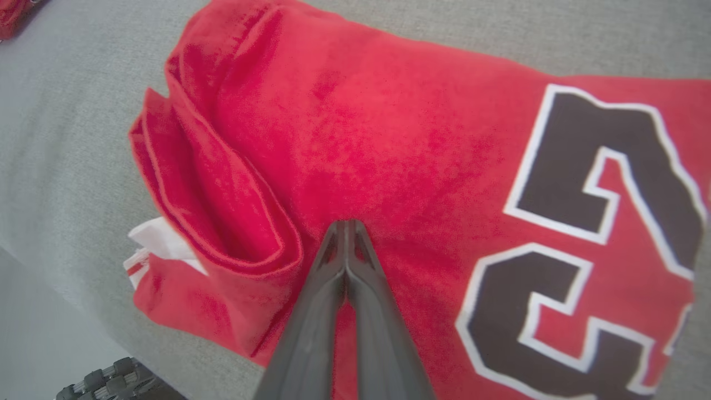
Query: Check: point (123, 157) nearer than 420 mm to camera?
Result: Yes
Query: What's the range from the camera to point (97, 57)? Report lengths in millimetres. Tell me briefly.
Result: Point (97, 57) sits 201 mm from the camera.
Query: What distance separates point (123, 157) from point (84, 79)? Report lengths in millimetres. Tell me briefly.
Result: Measured in 3D, the distance from point (123, 157) to point (84, 79) is 97 mm.
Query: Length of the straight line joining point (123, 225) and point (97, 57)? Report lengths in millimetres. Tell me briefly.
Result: As the crow flies, point (123, 225) to point (97, 57) is 149 mm.
